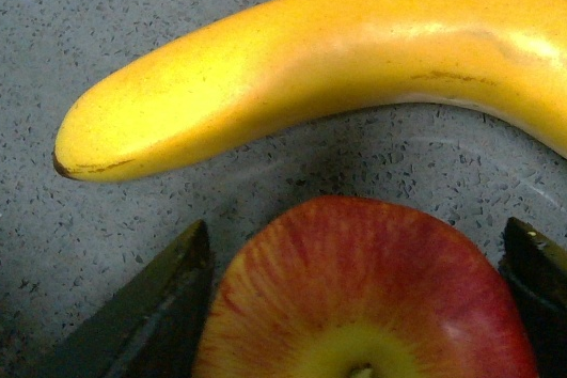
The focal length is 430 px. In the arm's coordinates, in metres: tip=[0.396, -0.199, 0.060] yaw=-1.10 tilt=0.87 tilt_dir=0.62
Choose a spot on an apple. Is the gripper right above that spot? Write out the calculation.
Apple: pixel (364, 300)
Where the gripper would land: (353, 212)
Error right in the picture ≈ 0.003 m
Error up in the picture ≈ -0.019 m
Picture right, in the arm's axes = (cos(yaw), sin(yaw)) = (cos(-1.10), sin(-1.10)) = (0.454, -0.891)
Picture up, in the arm's axes = (-sin(yaw), cos(yaw)) = (0.891, 0.454)
Move = error right × picture right + error up × picture up = 0.003 × (0.454, -0.891) + (-0.019) × (0.891, 0.454) = (-0.016, -0.011) m
Target = tip + move = (0.396, -0.199) + (-0.016, -0.011) = (0.380, -0.210) m
Length of the move = √((-0.016)² + (-0.011)²) = 0.019 m
Lined up (within 0.02 m)? 0.019 < 0.02, so yes
